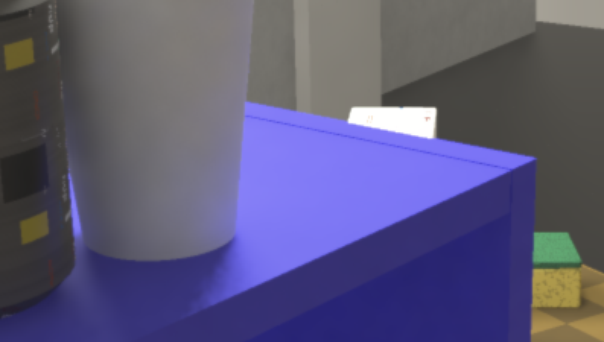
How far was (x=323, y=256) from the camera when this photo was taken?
0.463 meters

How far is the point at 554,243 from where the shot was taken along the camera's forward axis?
114.7 centimetres

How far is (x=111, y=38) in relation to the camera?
1.416 ft

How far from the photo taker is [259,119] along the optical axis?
24.39 inches
